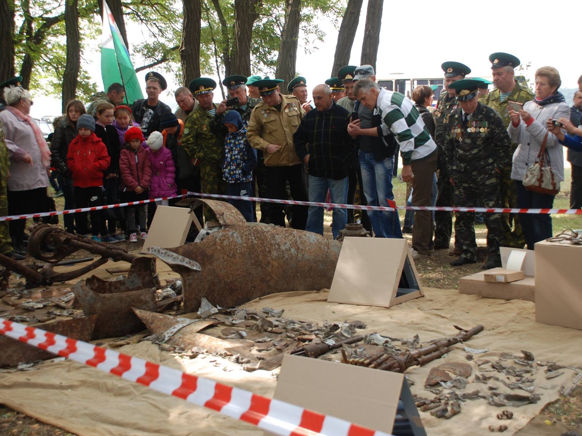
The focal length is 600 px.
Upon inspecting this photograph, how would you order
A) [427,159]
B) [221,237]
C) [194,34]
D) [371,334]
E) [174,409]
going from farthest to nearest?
[194,34] → [427,159] → [221,237] → [371,334] → [174,409]

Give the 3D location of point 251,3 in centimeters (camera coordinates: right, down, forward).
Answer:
(-107, -583, 1613)

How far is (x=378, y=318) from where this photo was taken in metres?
4.93

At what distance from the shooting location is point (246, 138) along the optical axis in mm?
7840

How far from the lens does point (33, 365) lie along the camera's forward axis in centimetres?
396

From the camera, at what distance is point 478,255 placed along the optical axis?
7.33 m

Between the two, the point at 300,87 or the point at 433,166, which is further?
the point at 300,87

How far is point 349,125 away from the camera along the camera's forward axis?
709 cm

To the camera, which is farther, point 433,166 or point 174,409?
point 433,166

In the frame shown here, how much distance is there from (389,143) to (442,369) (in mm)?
3710

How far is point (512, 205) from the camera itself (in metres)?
7.02

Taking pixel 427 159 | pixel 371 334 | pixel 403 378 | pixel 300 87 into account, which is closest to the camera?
pixel 403 378

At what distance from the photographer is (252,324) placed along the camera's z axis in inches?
187

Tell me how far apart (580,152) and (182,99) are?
229 inches

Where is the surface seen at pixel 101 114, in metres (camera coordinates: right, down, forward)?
(-2.75, -1.51, 8.62)

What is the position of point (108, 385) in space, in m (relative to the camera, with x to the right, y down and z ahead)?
(-1.10, 1.01, 3.59)

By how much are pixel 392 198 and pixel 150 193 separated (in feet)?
11.5

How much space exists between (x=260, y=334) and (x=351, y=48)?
451 inches

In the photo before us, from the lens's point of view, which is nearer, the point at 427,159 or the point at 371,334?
the point at 371,334

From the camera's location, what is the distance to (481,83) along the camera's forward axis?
6.61 metres

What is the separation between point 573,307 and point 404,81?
25.9 meters

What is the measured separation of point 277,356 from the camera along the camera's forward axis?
3933mm

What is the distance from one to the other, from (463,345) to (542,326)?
31.4 inches
